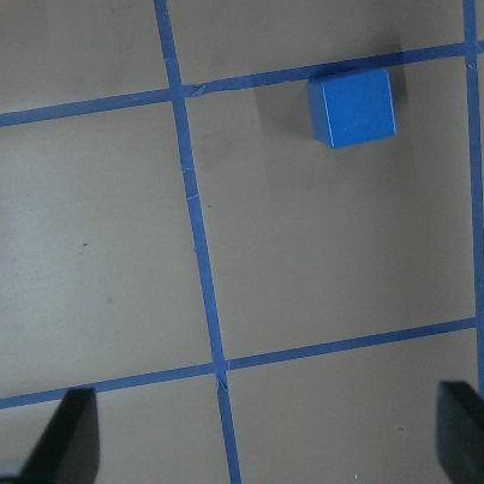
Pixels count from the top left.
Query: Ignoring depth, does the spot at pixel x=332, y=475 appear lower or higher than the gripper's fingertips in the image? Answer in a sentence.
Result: In the image, the spot at pixel x=332, y=475 appears lower than the gripper's fingertips.
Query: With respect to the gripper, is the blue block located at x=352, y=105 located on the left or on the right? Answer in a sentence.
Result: In the photo, the blue block located at x=352, y=105 is found to the right of the gripper.
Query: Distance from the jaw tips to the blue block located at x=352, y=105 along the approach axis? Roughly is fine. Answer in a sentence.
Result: Looking down the gripper's axis, the fingertips are behind the blue block located at x=352, y=105 by 25 cm.
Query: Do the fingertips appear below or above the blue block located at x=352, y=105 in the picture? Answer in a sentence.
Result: In the picture, the fingertips are below the blue block located at x=352, y=105.
